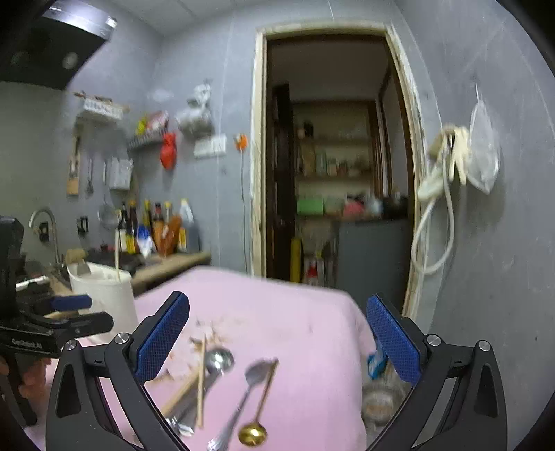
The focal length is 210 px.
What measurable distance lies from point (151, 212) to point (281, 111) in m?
1.303

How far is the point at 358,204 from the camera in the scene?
1.779 m

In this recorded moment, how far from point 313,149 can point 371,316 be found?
2.176 meters

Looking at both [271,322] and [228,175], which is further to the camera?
[228,175]

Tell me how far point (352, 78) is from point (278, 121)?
35.46 inches

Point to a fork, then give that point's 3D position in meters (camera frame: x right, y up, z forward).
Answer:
(255,375), at (-0.025, -0.182, 0.227)

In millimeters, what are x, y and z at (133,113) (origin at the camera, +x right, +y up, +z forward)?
(-852, 710, 923)

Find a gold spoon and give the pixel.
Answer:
[253, 434]

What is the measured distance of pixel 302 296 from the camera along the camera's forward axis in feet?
1.605

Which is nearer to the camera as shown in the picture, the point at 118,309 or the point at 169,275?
the point at 118,309

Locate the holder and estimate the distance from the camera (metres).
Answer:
(104, 295), 0.204 metres

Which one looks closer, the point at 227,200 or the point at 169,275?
the point at 169,275

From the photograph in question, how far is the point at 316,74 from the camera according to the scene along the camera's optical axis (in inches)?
65.92

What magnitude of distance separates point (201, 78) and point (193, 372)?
4.104 feet

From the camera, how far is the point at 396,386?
709 millimetres

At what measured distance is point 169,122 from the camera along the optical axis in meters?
0.965

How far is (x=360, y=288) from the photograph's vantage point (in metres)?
1.166

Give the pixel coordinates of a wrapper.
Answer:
(378, 364)

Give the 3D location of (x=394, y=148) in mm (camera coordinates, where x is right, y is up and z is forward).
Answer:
(964, 674, 1433)

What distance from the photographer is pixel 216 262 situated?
3.197ft

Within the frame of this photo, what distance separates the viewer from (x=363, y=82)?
1555 millimetres
